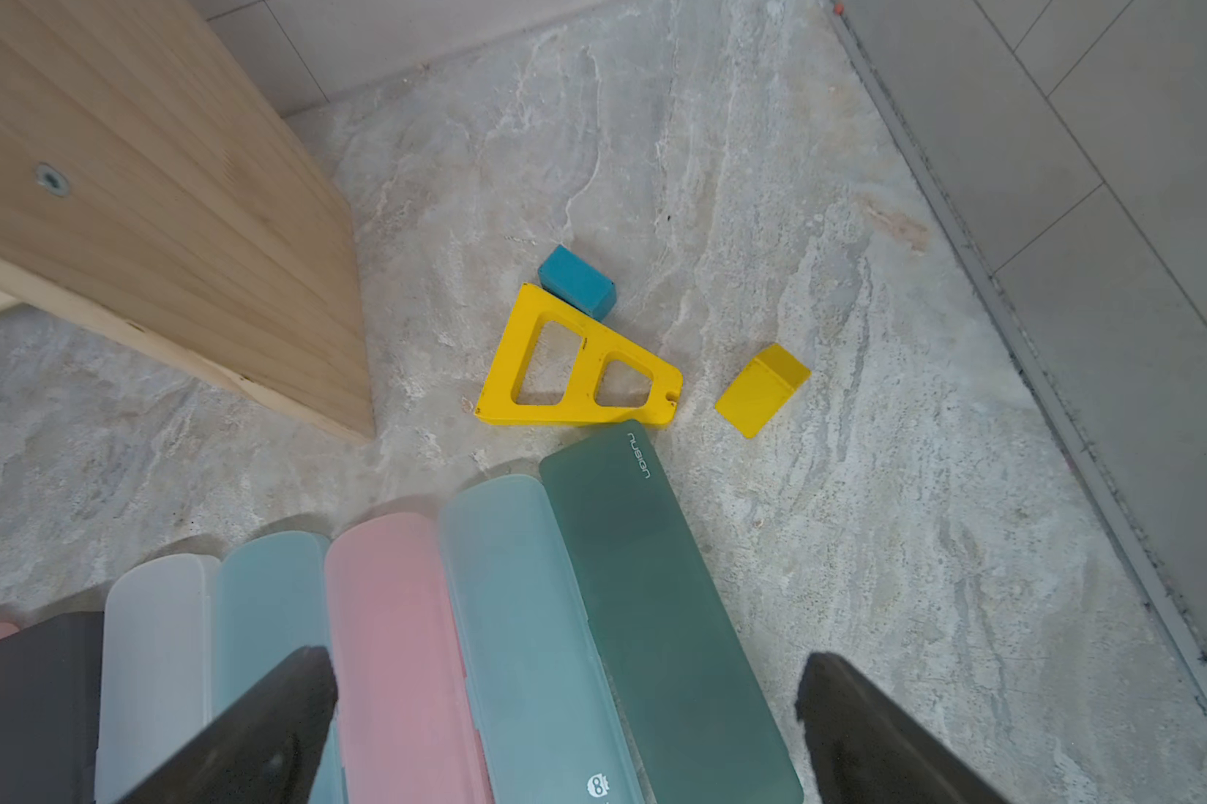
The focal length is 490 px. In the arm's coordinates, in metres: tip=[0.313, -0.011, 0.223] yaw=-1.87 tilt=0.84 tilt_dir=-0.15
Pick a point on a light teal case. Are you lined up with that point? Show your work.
Light teal case: at (528, 611)
Where the gripper would land if lowered straight down: (625, 619)
Gap right in the picture ≈ -0.055 m
Gap up in the picture ≈ 0.003 m
Picture right, in the arm's axes = (cos(yaw), sin(yaw)) = (cos(-1.87), sin(-1.87)) = (-0.295, -0.956)
Picture up, in the arm's axes = (-sin(yaw), cos(yaw)) = (0.956, -0.295)
Move = gap right × picture right + gap up × picture up = -0.055 × (-0.295, -0.956) + 0.003 × (0.956, -0.295) = (0.019, 0.052) m
New position = tip + move = (0.313, -0.011) + (0.019, 0.052) = (0.332, 0.041) m
Distance to move = √(0.019² + 0.052²) = 0.055 m
Lined up (within 0.02 m)? 0.055 ≥ 0.02, so no
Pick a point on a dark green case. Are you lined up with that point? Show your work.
Dark green case: at (649, 611)
Where the gripper would land if lowered straight down: (625, 619)
Gap right in the picture ≈ 0.014 m
Gap up in the picture ≈ 0.004 m
Picture right, in the arm's axes = (cos(yaw), sin(yaw)) = (cos(-1.87), sin(-1.87)) = (-0.295, -0.956)
Picture up, in the arm's axes = (-sin(yaw), cos(yaw)) = (0.956, -0.295)
Move = gap right × picture right + gap up × picture up = 0.014 × (-0.295, -0.956) + 0.004 × (0.956, -0.295) = (0.000, -0.015) m
New position = tip + move = (0.313, -0.011) + (0.000, -0.015) = (0.313, -0.026) m
Distance to move = √(0.000² + (-0.015)²) = 0.015 m
Lined up (within 0.02 m)? 0.015 < 0.02, so yes
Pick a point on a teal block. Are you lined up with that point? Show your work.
Teal block: at (576, 279)
Where the gripper would land if lowered straight down: (625, 619)
Gap right in the picture ≈ -0.024 m
Gap up in the picture ≈ 0.198 m
Picture right, in the arm's axes = (cos(yaw), sin(yaw)) = (cos(-1.87), sin(-1.87)) = (-0.295, -0.956)
Picture up, in the arm's axes = (-sin(yaw), cos(yaw)) = (0.956, -0.295)
Move = gap right × picture right + gap up × picture up = -0.024 × (-0.295, -0.956) + 0.198 × (0.956, -0.295) = (0.196, -0.035) m
New position = tip + move = (0.313, -0.011) + (0.196, -0.035) = (0.509, -0.046) m
Distance to move = √(0.196² + (-0.035)²) = 0.199 m
Lined up (within 0.02 m)? 0.199 ≥ 0.02, so no
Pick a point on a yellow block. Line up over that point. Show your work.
Yellow block: at (763, 388)
Where the gripper would land if lowered straight down: (625, 619)
Gap right in the picture ≈ 0.088 m
Gap up in the picture ≈ 0.121 m
Picture right, in the arm's axes = (cos(yaw), sin(yaw)) = (cos(-1.87), sin(-1.87)) = (-0.295, -0.956)
Picture up, in the arm's axes = (-sin(yaw), cos(yaw)) = (0.956, -0.295)
Move = gap right × picture right + gap up × picture up = 0.088 × (-0.295, -0.956) + 0.121 × (0.956, -0.295) = (0.090, -0.120) m
New position = tip + move = (0.313, -0.011) + (0.090, -0.120) = (0.403, -0.131) m
Distance to move = √(0.090² + (-0.120)²) = 0.150 m
Lined up to begin with (within 0.02 m)? 0.150 ≥ 0.02, so no
